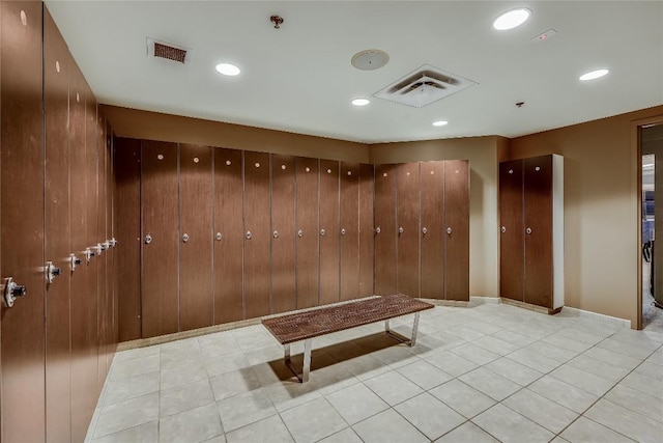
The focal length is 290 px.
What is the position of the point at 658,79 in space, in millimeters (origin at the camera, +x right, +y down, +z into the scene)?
(3130, -1359, 2803)

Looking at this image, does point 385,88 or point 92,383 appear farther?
point 385,88

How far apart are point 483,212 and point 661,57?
9.20 feet

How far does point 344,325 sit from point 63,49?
9.14ft

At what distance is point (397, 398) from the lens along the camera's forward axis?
2365mm

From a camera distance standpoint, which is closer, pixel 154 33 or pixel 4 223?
pixel 4 223

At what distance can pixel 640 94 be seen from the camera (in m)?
3.17

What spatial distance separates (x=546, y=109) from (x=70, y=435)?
17.3 ft

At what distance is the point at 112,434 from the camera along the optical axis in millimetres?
2002

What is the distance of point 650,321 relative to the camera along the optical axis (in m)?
4.04

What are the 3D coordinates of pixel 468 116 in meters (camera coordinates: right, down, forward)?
(1.81, -1.38, 3.87)

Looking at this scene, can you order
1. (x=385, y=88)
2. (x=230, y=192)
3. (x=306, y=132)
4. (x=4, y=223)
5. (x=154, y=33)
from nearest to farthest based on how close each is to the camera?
1. (x=4, y=223)
2. (x=154, y=33)
3. (x=385, y=88)
4. (x=230, y=192)
5. (x=306, y=132)

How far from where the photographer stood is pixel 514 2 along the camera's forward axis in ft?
5.74

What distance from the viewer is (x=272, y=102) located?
3.31 meters

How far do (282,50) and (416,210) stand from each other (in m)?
3.40

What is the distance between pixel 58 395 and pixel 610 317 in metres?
5.70

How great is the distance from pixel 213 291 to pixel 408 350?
8.10 feet

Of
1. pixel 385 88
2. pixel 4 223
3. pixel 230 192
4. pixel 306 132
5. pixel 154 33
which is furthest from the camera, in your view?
pixel 306 132

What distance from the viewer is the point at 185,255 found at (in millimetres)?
3582

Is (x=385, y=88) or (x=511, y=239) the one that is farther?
(x=511, y=239)

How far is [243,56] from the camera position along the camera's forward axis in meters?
2.33

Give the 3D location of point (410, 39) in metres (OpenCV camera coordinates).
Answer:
(0.57, -1.30, 2.10)

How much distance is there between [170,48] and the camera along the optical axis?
221 cm
